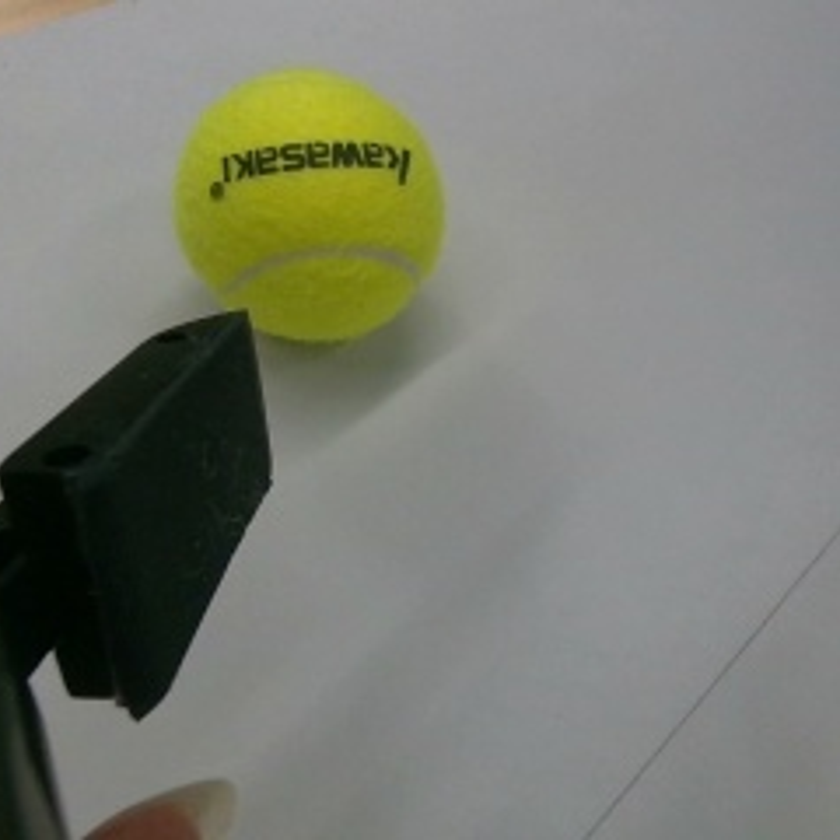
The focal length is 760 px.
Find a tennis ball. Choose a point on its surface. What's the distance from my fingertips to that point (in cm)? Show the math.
Where the fingertips would meet: pixel (555, 387), depth ≈ 10.8 cm
Tennis ball: pixel (309, 201), depth ≈ 16.5 cm
Ahead = object depth − fingertip depth = 16.5 − 10.8 = 5.7 cm
Right of the fingertips ≈ -5.1 cm
Down from the fingertips ≈ -4.3 cm
Total distance = √(ahead² + right² + down²) = √(5.7² + (-5.1)² + (-4.3)²) = 8.8 cm
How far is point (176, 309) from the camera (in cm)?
21.1
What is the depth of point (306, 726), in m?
0.164
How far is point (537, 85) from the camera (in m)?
0.292
